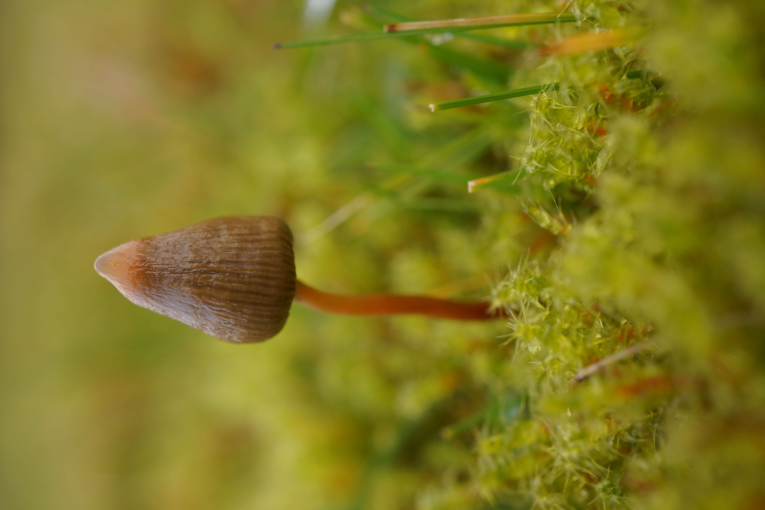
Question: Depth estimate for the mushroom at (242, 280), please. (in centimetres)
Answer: Around 4.3 centimetres

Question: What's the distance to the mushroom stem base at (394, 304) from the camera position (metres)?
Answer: Around 0.051 metres

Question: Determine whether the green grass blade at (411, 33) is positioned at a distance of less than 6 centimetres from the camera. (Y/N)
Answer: Y

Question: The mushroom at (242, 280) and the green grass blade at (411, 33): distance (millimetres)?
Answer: Around 25 millimetres

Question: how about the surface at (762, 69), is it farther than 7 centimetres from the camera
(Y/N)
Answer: N

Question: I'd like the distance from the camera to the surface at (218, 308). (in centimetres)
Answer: Around 4.3 centimetres

